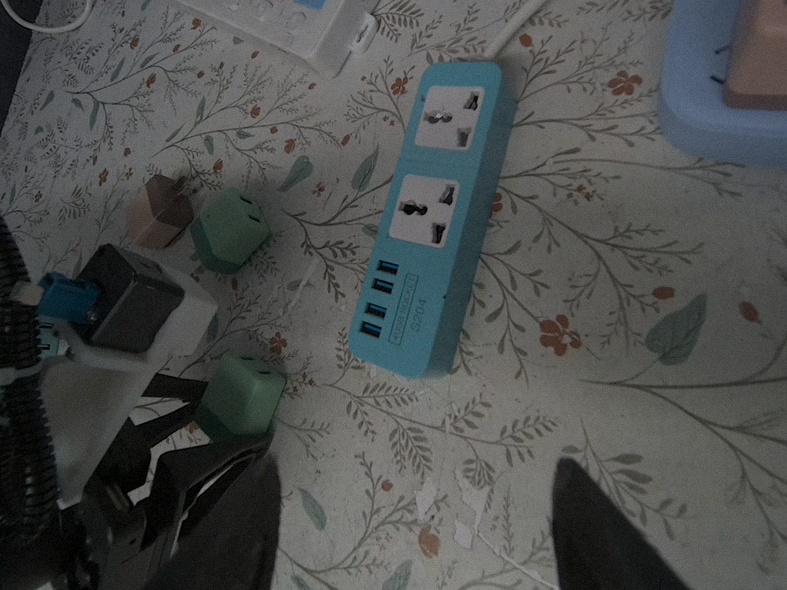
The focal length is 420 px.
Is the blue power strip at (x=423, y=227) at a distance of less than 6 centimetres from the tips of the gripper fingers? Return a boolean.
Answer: false
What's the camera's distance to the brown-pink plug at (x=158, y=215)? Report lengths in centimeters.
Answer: 33.0 centimetres, roughly.
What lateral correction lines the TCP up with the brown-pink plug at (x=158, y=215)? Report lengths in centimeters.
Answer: For the brown-pink plug at (x=158, y=215): 19.7 centimetres left.
